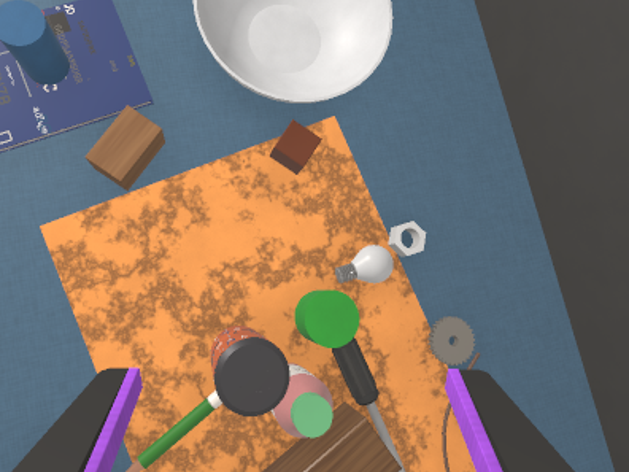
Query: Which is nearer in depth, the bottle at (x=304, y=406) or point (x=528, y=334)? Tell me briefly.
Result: The closer one is the bottle at (x=304, y=406).
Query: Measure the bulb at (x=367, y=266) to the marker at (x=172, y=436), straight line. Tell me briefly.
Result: About 23.5 cm apart.
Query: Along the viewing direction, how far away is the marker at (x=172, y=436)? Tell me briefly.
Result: Approximately 43.5 cm.
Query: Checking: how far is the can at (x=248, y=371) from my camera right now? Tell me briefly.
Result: Around 33.9 cm.
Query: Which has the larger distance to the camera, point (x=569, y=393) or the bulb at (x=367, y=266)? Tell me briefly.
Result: Point (x=569, y=393).
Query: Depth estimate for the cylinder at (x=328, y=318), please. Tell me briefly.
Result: 44.4 cm or so.
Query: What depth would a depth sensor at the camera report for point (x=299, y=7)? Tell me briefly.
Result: Around 51.9 cm.
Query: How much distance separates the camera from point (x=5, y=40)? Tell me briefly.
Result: About 36.9 cm from the camera.
